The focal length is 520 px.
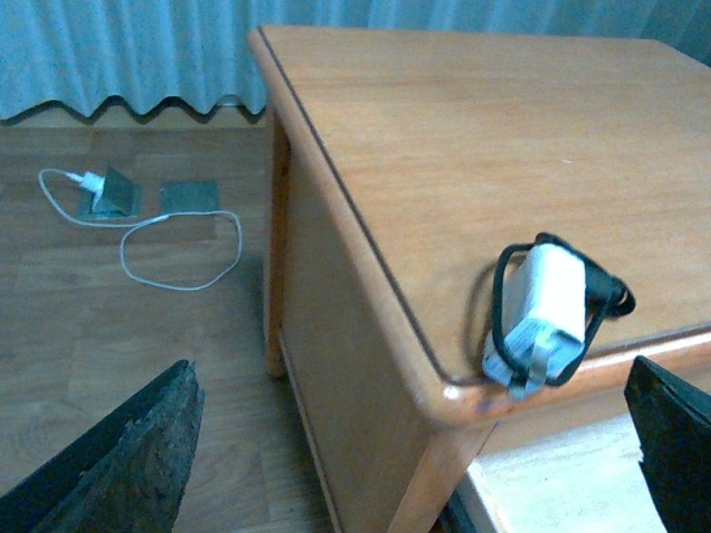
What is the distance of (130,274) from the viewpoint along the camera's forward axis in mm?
943

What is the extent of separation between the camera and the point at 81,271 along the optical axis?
0.93m

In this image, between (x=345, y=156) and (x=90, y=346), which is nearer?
(x=345, y=156)

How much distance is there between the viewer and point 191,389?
0.10m

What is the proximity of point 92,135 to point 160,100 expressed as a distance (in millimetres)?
189

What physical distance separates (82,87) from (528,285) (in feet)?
4.44

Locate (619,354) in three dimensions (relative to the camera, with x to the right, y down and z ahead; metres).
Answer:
(0.119, 0.040, 0.231)

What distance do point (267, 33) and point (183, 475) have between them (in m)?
0.46

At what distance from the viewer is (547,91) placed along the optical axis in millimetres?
464

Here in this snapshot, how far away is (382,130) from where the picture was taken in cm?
35.7

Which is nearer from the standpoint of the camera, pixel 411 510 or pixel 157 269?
pixel 411 510

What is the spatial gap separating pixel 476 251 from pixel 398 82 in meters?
0.22

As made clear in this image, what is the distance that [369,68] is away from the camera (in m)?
0.44

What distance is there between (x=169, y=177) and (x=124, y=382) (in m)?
0.57

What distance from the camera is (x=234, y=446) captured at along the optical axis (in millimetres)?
718

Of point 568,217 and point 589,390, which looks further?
point 568,217

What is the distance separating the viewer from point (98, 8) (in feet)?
3.77

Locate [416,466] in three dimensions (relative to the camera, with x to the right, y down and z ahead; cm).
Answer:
(3.2, 10.4, 26.6)

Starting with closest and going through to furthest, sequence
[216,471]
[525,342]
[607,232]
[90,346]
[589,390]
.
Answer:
[525,342] < [589,390] < [607,232] < [216,471] < [90,346]

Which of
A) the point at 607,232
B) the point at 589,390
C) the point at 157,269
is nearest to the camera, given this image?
the point at 589,390

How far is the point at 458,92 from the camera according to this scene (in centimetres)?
43.0

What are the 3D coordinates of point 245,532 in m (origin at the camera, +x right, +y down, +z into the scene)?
(-0.138, 0.331, 0.635)

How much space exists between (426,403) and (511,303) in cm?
5.2
